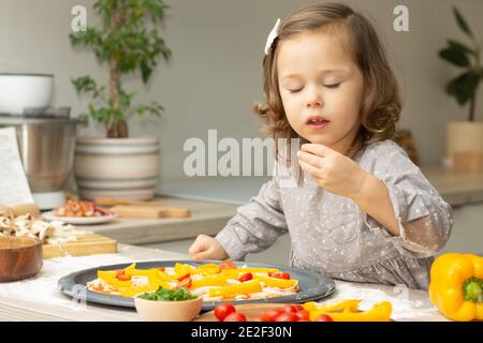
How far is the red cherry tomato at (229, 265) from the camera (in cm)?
159.3
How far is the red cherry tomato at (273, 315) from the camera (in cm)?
125.8
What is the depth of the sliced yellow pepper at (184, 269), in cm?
156.7
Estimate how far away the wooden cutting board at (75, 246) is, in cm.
182.4
